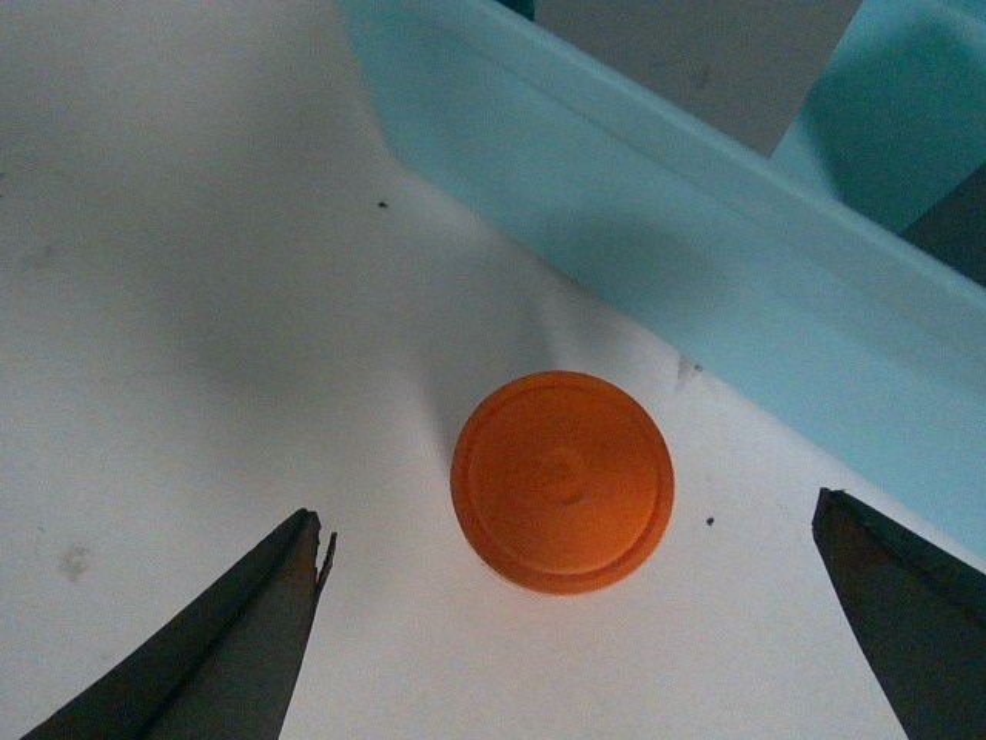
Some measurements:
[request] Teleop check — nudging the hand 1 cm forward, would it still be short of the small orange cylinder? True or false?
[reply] True.
